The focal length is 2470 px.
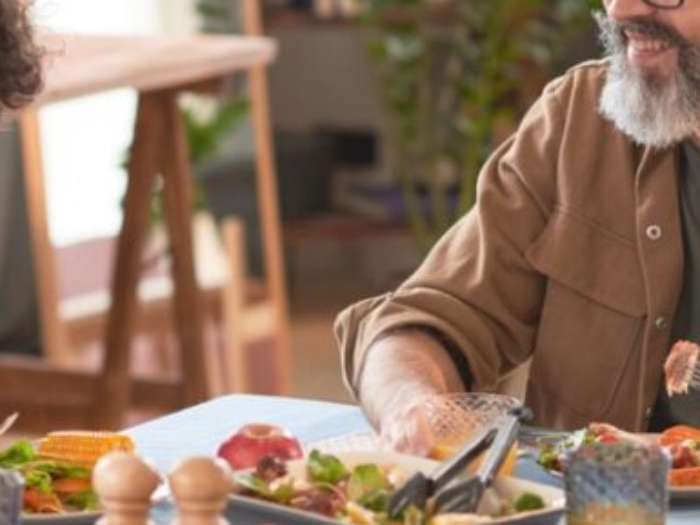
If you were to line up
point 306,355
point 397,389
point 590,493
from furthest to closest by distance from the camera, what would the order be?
1. point 306,355
2. point 397,389
3. point 590,493

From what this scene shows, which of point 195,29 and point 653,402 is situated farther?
point 195,29

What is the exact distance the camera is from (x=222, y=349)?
17.5 feet

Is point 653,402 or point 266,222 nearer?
point 653,402

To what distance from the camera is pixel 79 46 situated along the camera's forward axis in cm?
444

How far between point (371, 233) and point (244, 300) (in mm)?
1275

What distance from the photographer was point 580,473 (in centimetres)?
185

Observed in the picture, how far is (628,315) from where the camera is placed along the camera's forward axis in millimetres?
2714

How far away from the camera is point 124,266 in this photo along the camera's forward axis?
4.63 meters

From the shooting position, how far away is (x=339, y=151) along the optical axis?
7071mm

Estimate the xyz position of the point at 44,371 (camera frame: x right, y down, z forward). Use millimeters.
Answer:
(-601, 215, 4833)

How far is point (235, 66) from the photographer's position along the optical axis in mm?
4559

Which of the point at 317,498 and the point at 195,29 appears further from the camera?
the point at 195,29

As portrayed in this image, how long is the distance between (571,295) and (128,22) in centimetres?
282

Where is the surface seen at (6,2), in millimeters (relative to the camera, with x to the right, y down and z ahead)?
(-337, -255, 2408)

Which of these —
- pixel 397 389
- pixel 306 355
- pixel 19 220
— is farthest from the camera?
pixel 306 355

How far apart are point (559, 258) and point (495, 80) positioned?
352cm

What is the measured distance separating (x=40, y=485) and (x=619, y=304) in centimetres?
85

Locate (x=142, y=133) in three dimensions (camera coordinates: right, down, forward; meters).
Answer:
(-0.38, -0.24, 4.54)

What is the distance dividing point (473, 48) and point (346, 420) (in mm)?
3855

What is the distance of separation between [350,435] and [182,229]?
2271mm

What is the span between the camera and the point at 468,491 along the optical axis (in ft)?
6.29

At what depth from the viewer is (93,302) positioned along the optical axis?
5.32m
